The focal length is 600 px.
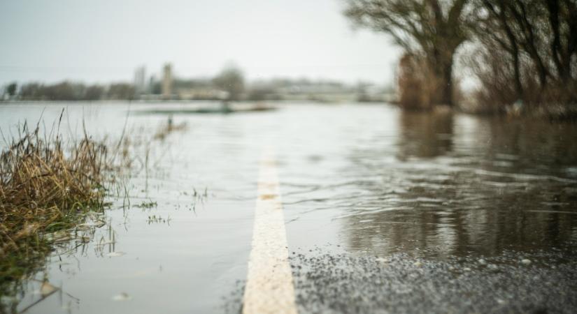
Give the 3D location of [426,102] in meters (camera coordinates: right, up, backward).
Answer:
(8.62, 3.44, -37.47)

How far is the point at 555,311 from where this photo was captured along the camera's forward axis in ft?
8.67

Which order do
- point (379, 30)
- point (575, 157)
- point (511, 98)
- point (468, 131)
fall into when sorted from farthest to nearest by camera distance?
1. point (379, 30)
2. point (511, 98)
3. point (468, 131)
4. point (575, 157)

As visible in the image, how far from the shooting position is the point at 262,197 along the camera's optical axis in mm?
6023

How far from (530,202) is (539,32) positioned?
13655 millimetres

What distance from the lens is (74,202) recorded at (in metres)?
5.21

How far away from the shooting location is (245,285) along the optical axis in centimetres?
304

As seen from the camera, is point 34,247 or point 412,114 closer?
point 34,247

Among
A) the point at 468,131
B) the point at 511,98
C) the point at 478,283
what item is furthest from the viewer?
the point at 511,98

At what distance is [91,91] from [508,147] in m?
8.21

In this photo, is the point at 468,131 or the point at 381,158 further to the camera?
the point at 468,131

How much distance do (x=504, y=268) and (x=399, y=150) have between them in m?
8.78

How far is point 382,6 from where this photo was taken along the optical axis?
32.8m

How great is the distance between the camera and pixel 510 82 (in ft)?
78.0

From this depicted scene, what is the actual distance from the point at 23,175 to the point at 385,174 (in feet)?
14.9

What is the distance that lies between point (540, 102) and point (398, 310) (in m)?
20.5

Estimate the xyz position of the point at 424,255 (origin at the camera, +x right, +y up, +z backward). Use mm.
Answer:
(830, -598, -3643)

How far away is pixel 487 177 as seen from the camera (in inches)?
299

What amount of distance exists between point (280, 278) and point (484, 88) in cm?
2586

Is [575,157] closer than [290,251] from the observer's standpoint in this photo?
No

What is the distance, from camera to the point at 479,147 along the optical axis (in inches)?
490

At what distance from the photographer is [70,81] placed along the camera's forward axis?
9.98 m

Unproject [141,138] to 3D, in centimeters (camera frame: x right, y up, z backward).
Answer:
(-347, 44, -1416)
